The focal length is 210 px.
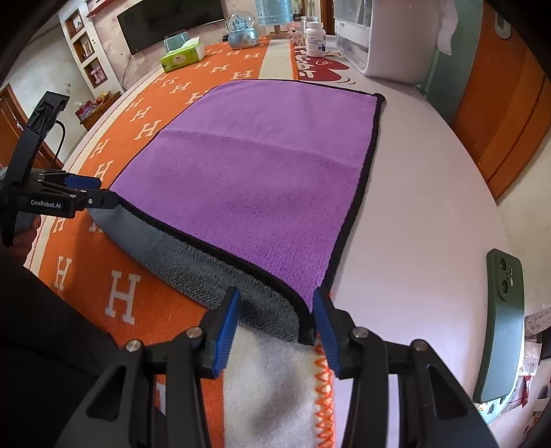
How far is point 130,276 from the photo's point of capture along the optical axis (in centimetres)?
16.1

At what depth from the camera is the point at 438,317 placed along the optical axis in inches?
4.79

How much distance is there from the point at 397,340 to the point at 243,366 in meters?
0.110

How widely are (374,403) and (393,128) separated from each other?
0.965 ft

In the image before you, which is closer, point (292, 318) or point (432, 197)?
point (292, 318)

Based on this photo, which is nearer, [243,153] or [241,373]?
[241,373]

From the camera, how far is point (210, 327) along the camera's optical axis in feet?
0.253

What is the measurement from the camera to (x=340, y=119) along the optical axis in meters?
0.225

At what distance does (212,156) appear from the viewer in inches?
8.29

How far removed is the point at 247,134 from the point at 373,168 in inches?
5.68

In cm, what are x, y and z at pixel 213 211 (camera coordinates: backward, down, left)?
(-17.7, -2.2, 5.5)

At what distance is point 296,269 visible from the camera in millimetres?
145

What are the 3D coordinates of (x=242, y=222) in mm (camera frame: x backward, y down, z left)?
(-168, -12, 27)

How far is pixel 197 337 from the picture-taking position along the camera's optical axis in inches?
2.74

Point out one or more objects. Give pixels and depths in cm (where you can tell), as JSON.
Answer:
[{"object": "snow globe", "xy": [242, 33]}, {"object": "green phone", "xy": [502, 327]}, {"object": "pill bottle", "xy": [315, 37]}, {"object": "white appliance", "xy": [375, 34]}, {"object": "white table", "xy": [430, 206], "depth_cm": 16.6}]

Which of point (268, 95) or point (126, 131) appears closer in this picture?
point (268, 95)

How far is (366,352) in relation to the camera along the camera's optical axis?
0.061m

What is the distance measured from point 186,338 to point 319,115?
26.7 centimetres
